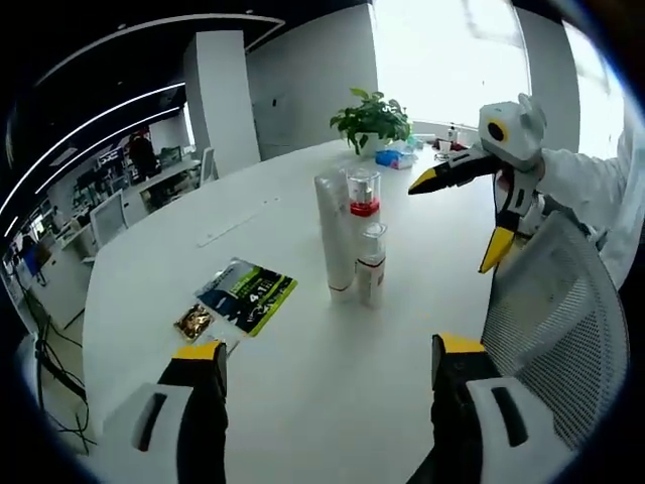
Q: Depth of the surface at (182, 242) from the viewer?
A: 49.0 centimeters from the camera.
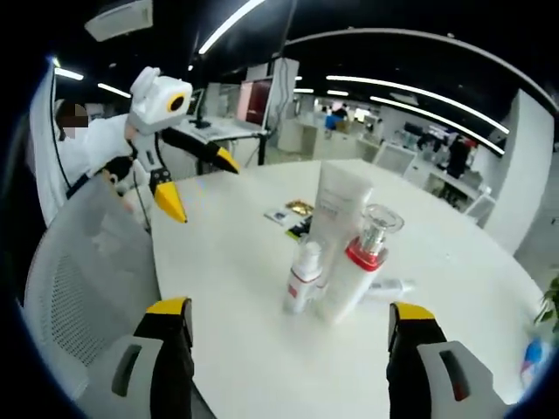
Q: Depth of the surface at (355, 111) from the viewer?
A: 428.2 centimeters from the camera.
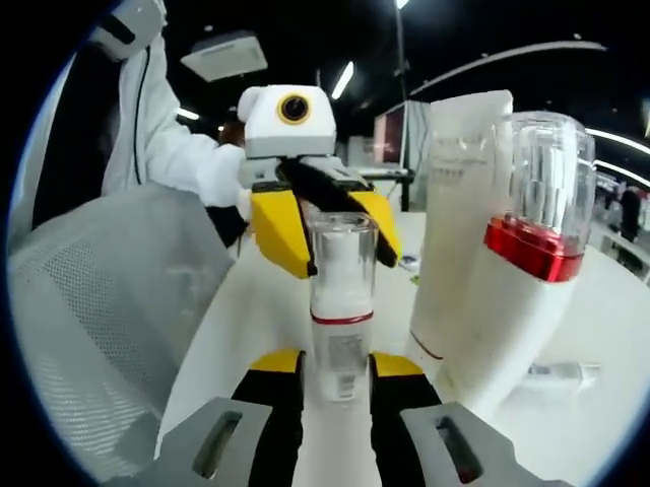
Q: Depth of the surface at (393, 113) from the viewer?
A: 66.6 centimeters from the camera.
